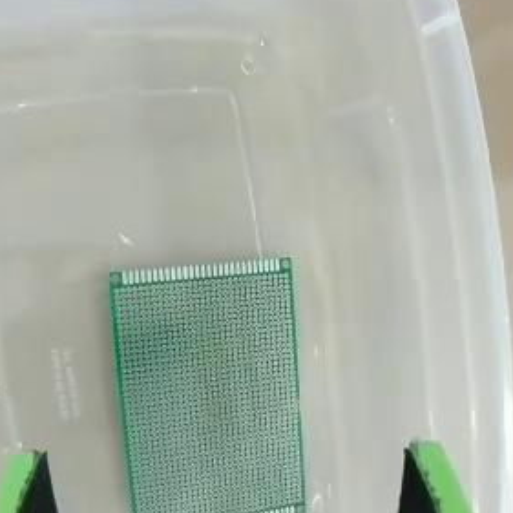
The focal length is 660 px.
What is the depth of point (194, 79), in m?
0.275
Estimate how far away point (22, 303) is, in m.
0.259
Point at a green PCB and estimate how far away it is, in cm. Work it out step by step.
Location: (203, 333)
Edge pixels: (121, 408), (298, 392)
Apparent size = √((298 - 121)² + (408 - 392)²) = 178 px
Physical size ≈ 7.8 cm
Distance = focal length × physical size / apparent size = 660 × 7.8 / 178 = 28.9 cm
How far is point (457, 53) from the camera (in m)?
0.197
